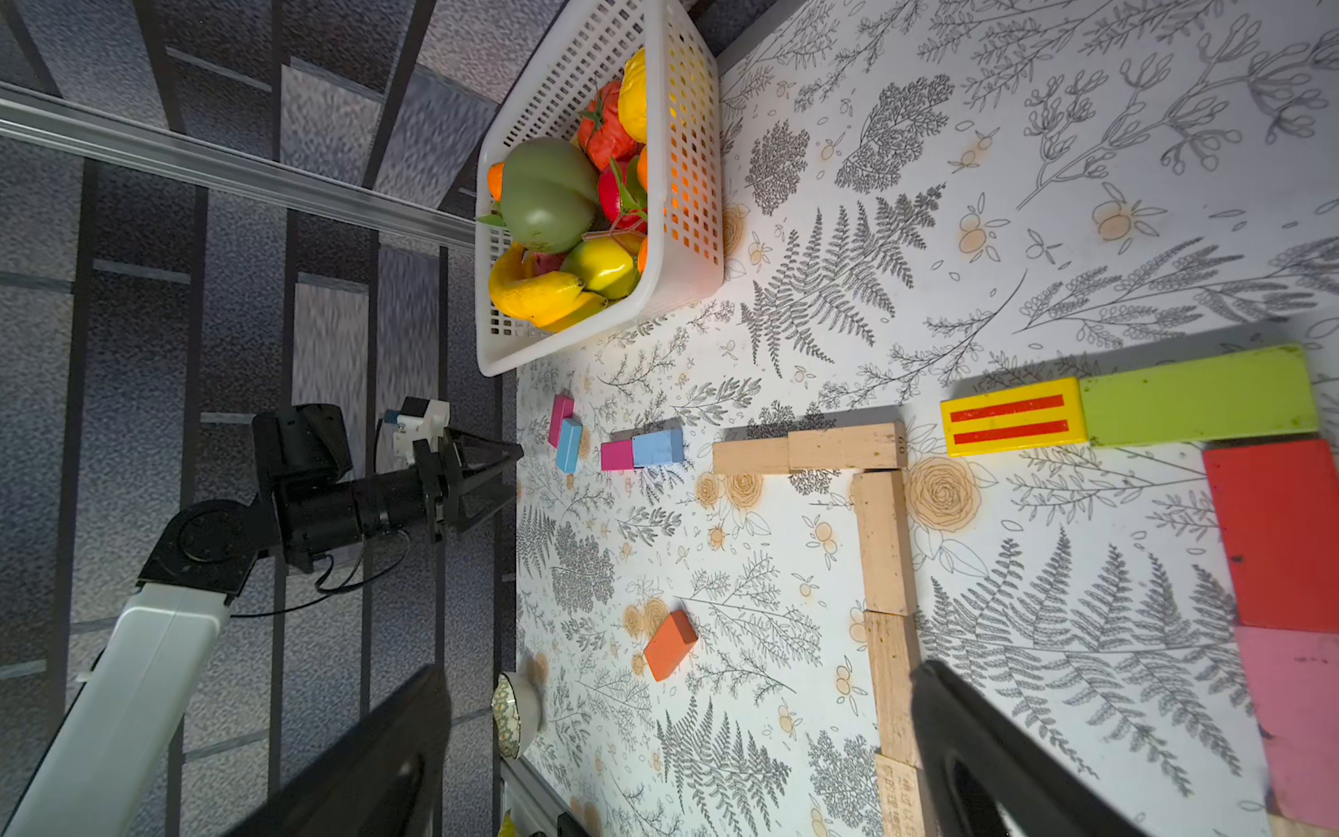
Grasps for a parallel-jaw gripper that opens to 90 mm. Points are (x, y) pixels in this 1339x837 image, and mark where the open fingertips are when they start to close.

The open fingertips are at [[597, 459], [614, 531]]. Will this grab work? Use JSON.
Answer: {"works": false, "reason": "misses"}

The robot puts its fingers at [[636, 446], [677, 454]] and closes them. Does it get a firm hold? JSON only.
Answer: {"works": false, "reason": "too_narrow"}

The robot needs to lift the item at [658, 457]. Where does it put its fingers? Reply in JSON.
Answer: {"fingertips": [[640, 428], [642, 477]]}

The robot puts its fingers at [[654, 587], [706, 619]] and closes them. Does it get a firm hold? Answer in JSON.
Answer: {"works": false, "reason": "slips"}

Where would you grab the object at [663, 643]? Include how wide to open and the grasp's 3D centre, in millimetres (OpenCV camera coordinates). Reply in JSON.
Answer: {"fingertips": [[659, 620], [687, 675]], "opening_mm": 52, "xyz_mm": [-3, 192, 429]}

